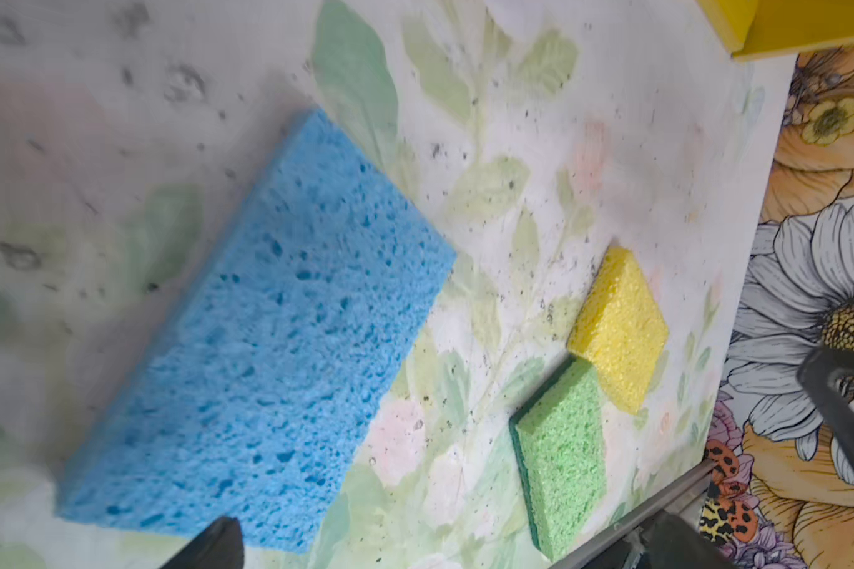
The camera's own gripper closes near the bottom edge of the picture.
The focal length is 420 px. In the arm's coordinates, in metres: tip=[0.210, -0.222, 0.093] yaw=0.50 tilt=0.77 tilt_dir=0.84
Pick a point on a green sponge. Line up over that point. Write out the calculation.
Green sponge: pixel (562, 455)
Where the gripper would land: (303, 424)
Offset right in the image: about 0.161 m
Offset up in the image: about -0.077 m
Image right, in the arm's axes = (cos(yaw), sin(yaw)) = (cos(0.50), sin(0.50)) = (0.878, 0.479)
Image up, in the arm's axes = (-sin(yaw), cos(yaw)) = (-0.479, 0.878)
Move = offset right * image right + offset up * image up = 0.161 * (0.878, 0.479) + (-0.077) * (-0.479, 0.878) = (0.178, 0.010) m
Goal = tip + move = (0.210, -0.222) + (0.178, 0.010) = (0.388, -0.212) m
Distance to move = sqrt(0.178^2 + 0.010^2) = 0.178 m
Lined up already (within 0.02 m)? 0.178 >= 0.02, so no
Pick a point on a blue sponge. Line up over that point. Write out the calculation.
Blue sponge: pixel (266, 344)
Where the gripper would land: (303, 424)
Offset right in the image: about -0.010 m
Offset up in the image: about 0.029 m
Image right, in the arm's axes = (cos(yaw), sin(yaw)) = (cos(0.50), sin(0.50)) = (0.878, 0.479)
Image up, in the arm's axes = (-sin(yaw), cos(yaw)) = (-0.479, 0.878)
Move = offset right * image right + offset up * image up = -0.010 * (0.878, 0.479) + 0.029 * (-0.479, 0.878) = (-0.023, 0.021) m
Goal = tip + move = (0.210, -0.222) + (-0.023, 0.021) = (0.187, -0.201) m
Distance to move = sqrt((-0.023)^2 + 0.021^2) = 0.031 m
Lined up already (within 0.02 m)? 0.031 >= 0.02, so no
